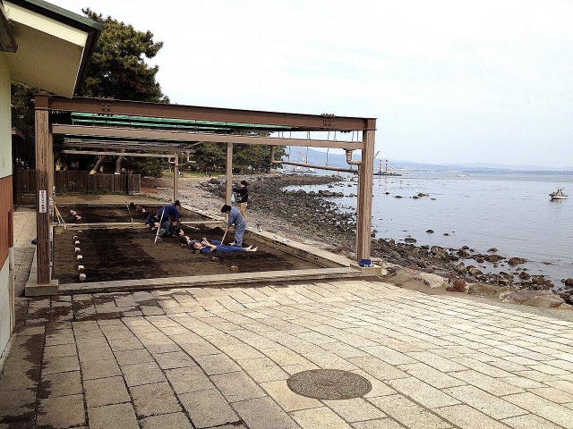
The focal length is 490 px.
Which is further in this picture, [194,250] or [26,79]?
[194,250]

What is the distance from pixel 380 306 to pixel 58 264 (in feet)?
21.5

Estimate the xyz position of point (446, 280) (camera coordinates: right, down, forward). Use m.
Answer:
(3.33, 1.37, 10.18)

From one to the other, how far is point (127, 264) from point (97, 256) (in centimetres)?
137

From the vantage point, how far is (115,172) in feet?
106

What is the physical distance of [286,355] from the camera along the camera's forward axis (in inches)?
199

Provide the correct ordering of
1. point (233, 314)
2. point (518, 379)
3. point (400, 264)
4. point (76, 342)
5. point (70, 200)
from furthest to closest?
point (70, 200) > point (400, 264) > point (233, 314) > point (76, 342) > point (518, 379)

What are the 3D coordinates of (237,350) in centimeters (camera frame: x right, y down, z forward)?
(-51, 143, 513)

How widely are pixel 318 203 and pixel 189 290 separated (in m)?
40.9

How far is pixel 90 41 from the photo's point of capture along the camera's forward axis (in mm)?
4191

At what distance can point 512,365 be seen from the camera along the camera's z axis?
4945 mm

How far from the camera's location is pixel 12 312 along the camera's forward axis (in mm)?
5895

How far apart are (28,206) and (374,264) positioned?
57.7 feet

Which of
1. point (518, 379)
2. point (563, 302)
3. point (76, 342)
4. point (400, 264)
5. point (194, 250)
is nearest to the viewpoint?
point (518, 379)

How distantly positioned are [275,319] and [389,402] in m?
2.92

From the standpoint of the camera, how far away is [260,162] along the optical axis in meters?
79.4

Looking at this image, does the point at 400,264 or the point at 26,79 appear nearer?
the point at 26,79

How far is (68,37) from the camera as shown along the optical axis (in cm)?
411

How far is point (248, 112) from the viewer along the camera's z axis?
957 cm

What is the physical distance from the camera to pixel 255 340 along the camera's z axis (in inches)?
219

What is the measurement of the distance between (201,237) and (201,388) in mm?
10190

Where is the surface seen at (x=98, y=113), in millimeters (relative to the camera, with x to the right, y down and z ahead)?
(-3276, -1759, 8531)

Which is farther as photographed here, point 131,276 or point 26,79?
point 131,276
